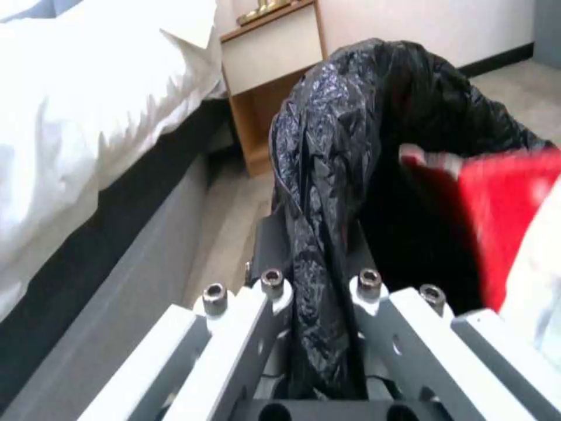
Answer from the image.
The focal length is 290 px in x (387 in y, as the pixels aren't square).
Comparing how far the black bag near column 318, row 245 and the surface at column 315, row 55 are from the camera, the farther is the surface at column 315, row 55.
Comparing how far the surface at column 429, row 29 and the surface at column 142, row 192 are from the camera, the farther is the surface at column 429, row 29.
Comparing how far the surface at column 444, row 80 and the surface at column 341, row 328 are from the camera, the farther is the surface at column 444, row 80.
